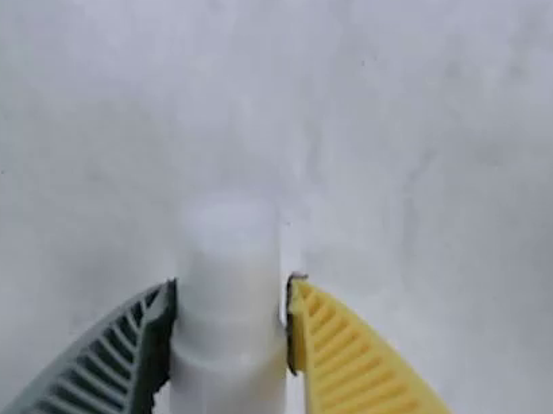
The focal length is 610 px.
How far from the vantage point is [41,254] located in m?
0.160

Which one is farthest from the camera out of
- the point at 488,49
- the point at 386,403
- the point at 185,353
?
the point at 488,49

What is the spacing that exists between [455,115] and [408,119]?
11 mm

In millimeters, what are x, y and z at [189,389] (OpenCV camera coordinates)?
(-17, 35, 118)

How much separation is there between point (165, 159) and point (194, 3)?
0.041 m

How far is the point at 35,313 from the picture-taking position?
0.160 m

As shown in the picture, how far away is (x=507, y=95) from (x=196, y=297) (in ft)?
0.302

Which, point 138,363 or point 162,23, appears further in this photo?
point 162,23

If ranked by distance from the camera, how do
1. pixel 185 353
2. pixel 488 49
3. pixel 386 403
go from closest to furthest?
pixel 386 403
pixel 185 353
pixel 488 49

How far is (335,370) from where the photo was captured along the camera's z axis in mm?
105

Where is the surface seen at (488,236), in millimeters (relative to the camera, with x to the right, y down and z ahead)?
(52, 7, 153)

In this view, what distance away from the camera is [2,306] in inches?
6.35

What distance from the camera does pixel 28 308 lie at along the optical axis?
0.160m

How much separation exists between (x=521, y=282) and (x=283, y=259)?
58 millimetres

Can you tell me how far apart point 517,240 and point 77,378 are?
0.108 meters

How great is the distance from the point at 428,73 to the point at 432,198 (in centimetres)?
3.1

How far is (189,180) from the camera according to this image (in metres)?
0.158

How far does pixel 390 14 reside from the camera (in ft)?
0.504

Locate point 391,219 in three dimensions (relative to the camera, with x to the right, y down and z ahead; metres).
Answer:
(0.029, 0.003, 0.154)

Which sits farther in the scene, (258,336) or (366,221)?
(366,221)

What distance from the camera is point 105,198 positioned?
6.25 inches

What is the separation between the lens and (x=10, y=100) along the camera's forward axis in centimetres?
16.0

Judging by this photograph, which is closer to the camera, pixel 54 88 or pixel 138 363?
pixel 138 363
